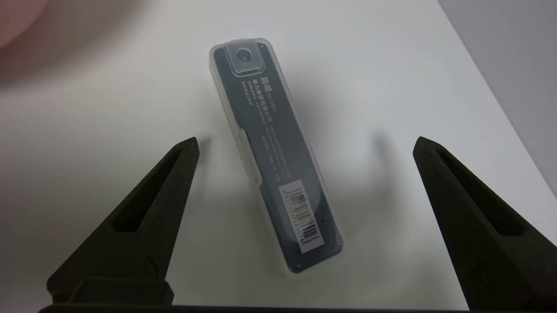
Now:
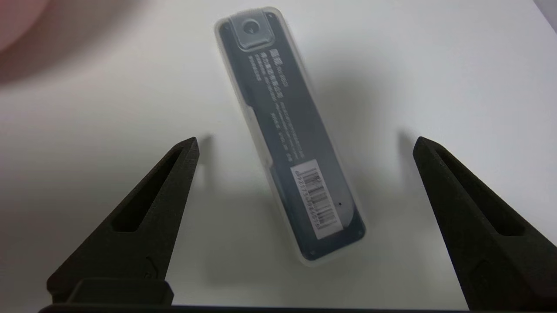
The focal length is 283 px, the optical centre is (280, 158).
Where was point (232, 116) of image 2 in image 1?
[221, 136]
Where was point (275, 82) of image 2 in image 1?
[265, 107]
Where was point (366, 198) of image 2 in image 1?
[341, 214]
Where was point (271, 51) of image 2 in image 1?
[262, 79]
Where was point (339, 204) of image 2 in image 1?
[321, 221]
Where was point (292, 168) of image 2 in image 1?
[280, 188]
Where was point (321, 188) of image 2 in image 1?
[305, 206]
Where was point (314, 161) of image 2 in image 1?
[299, 181]
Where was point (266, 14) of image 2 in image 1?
[258, 45]
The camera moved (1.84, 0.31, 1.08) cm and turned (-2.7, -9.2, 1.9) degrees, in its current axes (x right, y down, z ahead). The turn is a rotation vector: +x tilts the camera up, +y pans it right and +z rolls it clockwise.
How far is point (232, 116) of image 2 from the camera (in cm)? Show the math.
Match in image 1: (221, 136)
Lens distortion: small
Without the rotation = (221, 136) rotated by (2.7, 9.2, -1.9) degrees = (266, 124)
Parallax in x = 266 - 232 = 34 px
Pixels from centre = 266 - 280 = -14 px
Depth = (focal length * move right - pixels from centre * move ahead) / parallax = (283 * 1.84 - (-14) * 1.08) / 34 = (520.72 - (-15.12)) / 34 = 535.84 / 34 = 15.8 cm
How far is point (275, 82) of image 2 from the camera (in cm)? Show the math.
Match in image 1: (265, 107)
Lens distortion: small
Without the rotation = (265, 107) rotated by (2.7, 9.2, -1.9) degrees = (309, 93)
Parallax in x = 309 - 275 = 34 px
Pixels from centre = 309 - 280 = 29 px
Depth = (focal length * move right - pixels from centre * move ahead) / parallax = (283 * 1.84 - 29 * 1.08) / 34 = (520.72 - 31.32) / 34 = 489.4 / 34 = 14.4 cm
